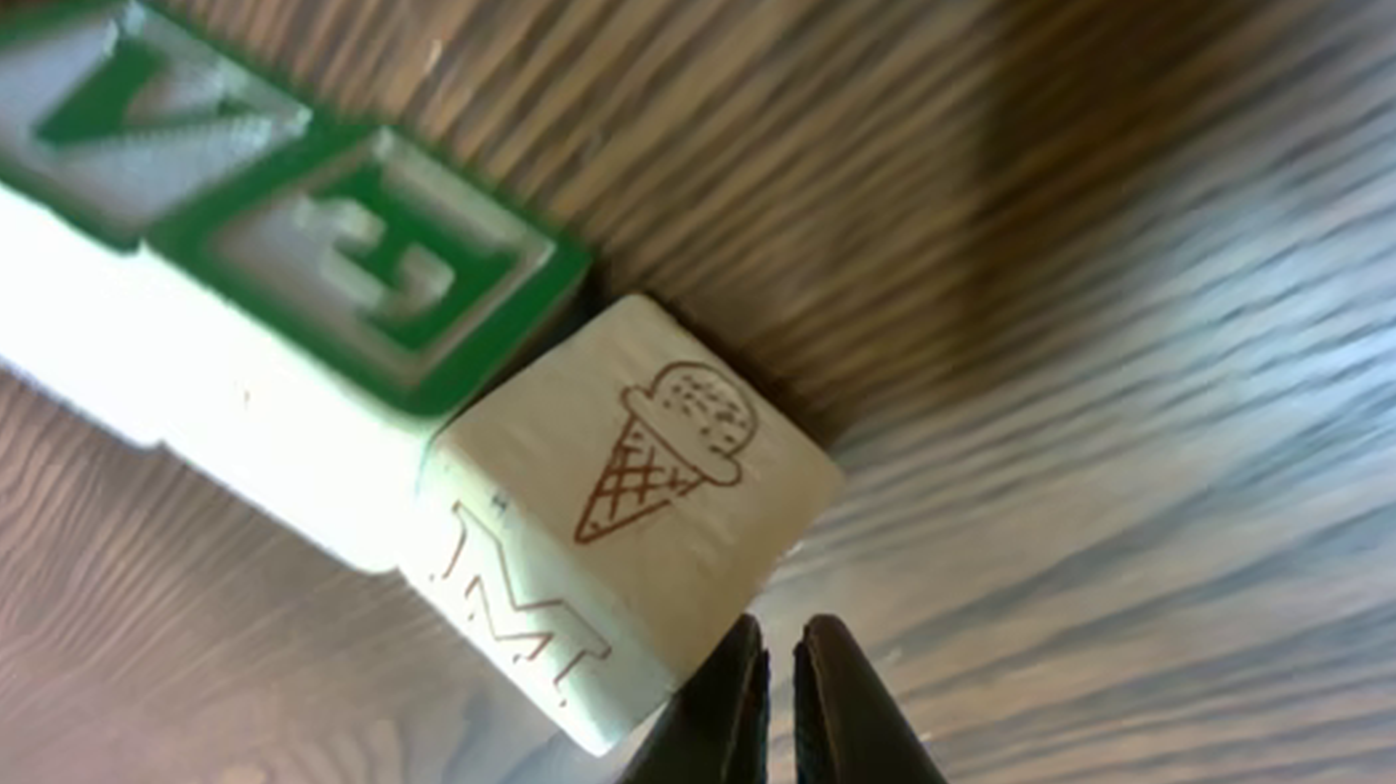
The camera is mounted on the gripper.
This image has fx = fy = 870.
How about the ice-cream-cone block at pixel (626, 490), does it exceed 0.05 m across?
no

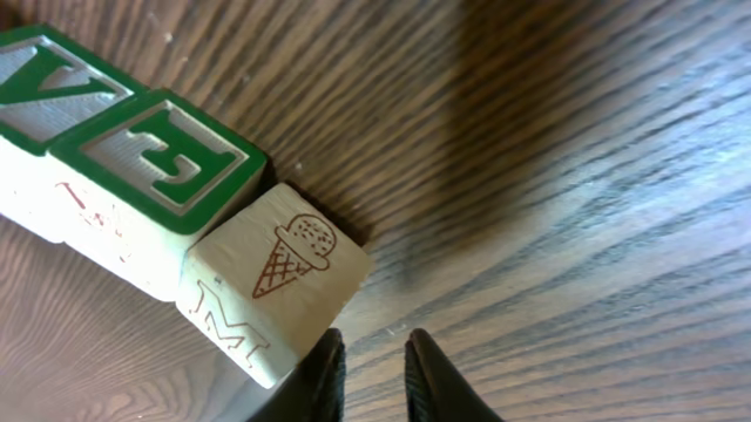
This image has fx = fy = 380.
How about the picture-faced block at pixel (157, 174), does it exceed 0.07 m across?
no

